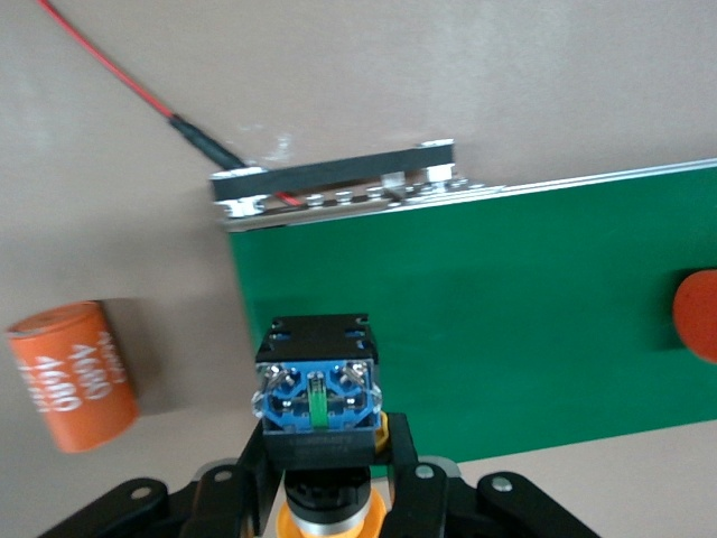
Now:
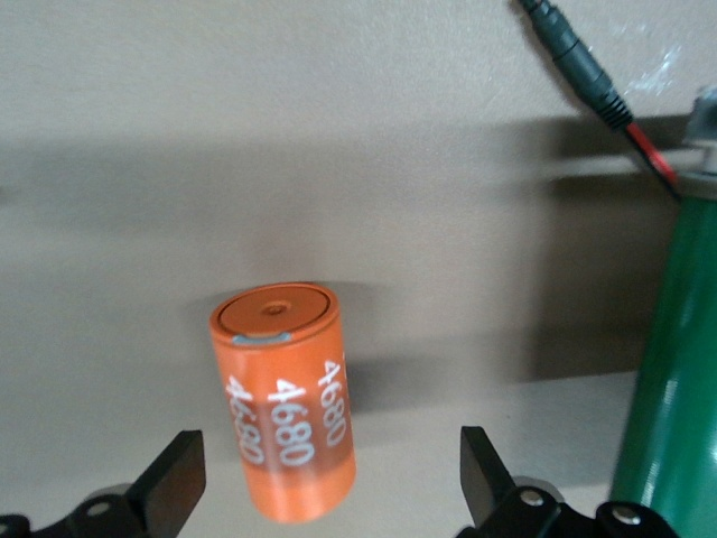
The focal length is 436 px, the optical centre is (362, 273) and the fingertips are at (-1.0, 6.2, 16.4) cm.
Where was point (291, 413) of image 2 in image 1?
[55, 377]
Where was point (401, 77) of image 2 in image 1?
[113, 175]
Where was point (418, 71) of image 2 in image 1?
[121, 170]
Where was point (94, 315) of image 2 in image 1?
out of view
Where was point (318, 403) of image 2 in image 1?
[72, 371]
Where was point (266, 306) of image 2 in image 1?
[48, 316]
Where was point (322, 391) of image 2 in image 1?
[73, 363]
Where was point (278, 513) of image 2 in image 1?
[65, 445]
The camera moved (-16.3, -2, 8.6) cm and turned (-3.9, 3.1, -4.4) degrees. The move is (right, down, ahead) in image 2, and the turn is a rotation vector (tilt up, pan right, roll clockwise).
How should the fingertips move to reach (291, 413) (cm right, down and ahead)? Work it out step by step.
In image 1: (55, 377)
Lens distortion: small
Without the rotation = (55, 377) rotated by (3.9, -3.1, 4.4) degrees = (16, 324)
Shift in x = 16 − 291 = -275 px
Pixels from centre = 16 − 362 = -346 px
Depth = (focal length × move right − pixels from centre × move ahead) ÷ shift = (436 × (-16.3) − (-346) × 8.6) ÷ (-275) = (-7106.8 − (-2975.6)) ÷ (-275) = -4131.2 ÷ (-275) = 15.0 cm
Right of the camera = (x − centre x) × depth ÷ focal length = (291 − 362) × 15.0 ÷ 436 = -2.4 cm
Down from the camera = (y − centre y) × depth ÷ focal length = (413 − 273) × 15.0 ÷ 436 = 4.8 cm
Offset = (right, down, depth) − fingertips = (-2.4, 4.8, 15.0) − (-1.0, 6.2, 16.4) = (-1.4, -1.4, -1.4) cm
Would closing now pinch that exact spot? maybe
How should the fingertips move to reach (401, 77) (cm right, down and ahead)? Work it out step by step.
In image 1: (113, 175)
Lens distortion: small
Without the rotation = (113, 175) rotated by (3.9, -3.1, 4.4) degrees = (85, 119)
Shift in x = 85 − 401 = -316 px
Pixels from centre = 85 − 362 = -277 px
Depth = (focal length × move right − pixels from centre × move ahead) ÷ shift = (436 × (-16.3) − (-277) × 8.6) ÷ (-316) = (-7106.8 − (-2382.2)) ÷ (-316) = -4724.6 ÷ (-316) = 15.0 cm
Right of the camera = (x − centre x) × depth ÷ focal length = (401 − 362) × 15.0 ÷ 436 = 1.3 cm
Down from the camera = (y − centre y) × depth ÷ focal length = (77 − 273) × 15.0 ÷ 436 = -6.7 cm
Offset = (right, down, depth) − fingertips = (1.3, -6.7, 15.0) − (-1.0, 6.2, 16.4) = (2.3, -12.9, -1.4) cm
Would closing now pinch that exact spot? no
